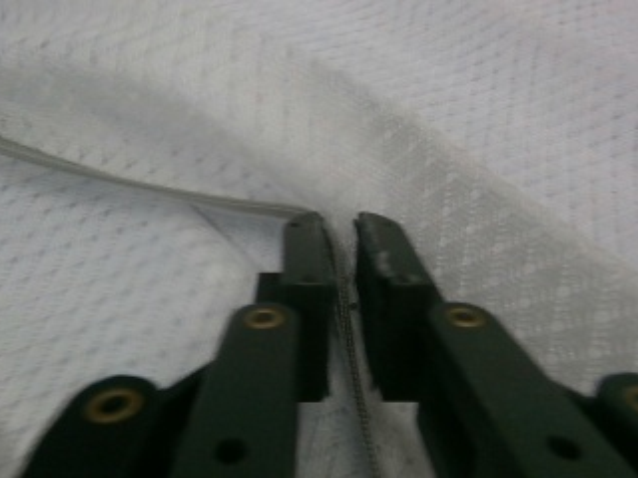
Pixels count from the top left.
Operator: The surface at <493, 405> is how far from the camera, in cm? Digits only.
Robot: 5.5
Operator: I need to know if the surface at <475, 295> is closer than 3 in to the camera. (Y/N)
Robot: N.
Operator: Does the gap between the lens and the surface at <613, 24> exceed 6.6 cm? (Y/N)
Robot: Y.
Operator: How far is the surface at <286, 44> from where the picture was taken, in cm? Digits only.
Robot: 15.6
